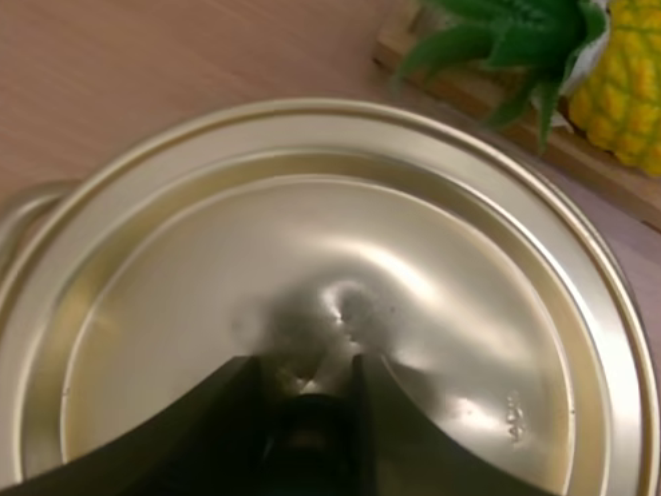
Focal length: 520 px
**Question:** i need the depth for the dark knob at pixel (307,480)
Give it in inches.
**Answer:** Around 4.5in.

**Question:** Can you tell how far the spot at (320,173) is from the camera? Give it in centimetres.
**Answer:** Around 13.9cm.

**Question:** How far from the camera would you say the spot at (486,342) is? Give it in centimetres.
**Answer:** Around 13.9cm.

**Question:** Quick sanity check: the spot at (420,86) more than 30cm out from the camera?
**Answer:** No.

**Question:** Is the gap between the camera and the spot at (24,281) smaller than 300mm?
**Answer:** Yes.

